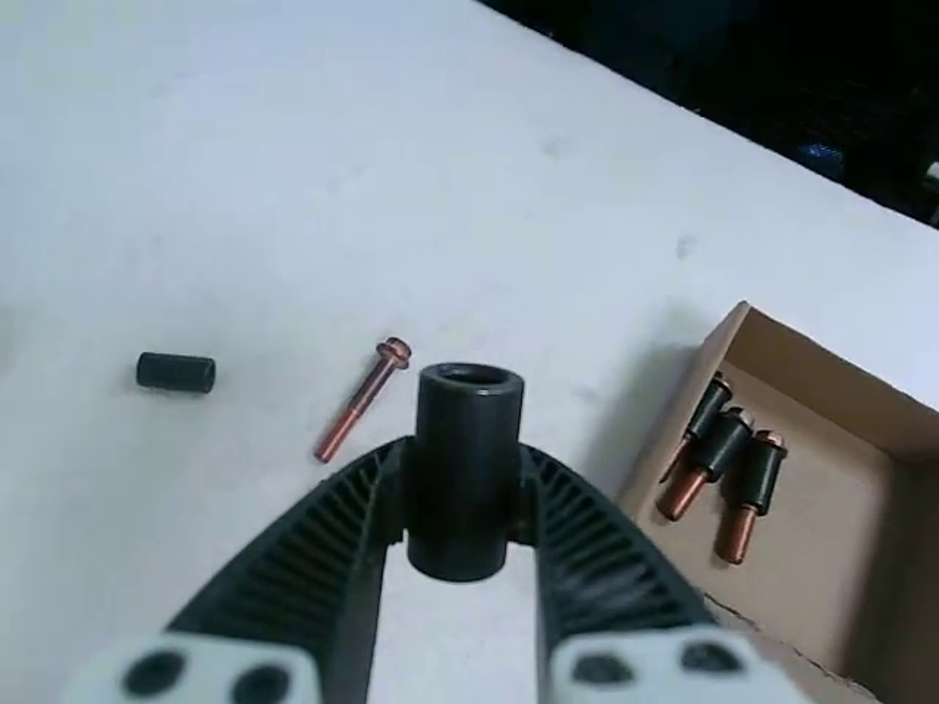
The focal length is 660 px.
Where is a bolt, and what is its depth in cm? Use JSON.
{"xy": [354, 412], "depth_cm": 33.5}
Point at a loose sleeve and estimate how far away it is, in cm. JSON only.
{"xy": [178, 374], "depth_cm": 32.6}
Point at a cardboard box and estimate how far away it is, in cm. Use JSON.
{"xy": [829, 544], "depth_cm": 34.3}
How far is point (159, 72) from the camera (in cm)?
43.2
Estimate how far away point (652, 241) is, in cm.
42.3
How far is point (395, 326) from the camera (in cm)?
36.9
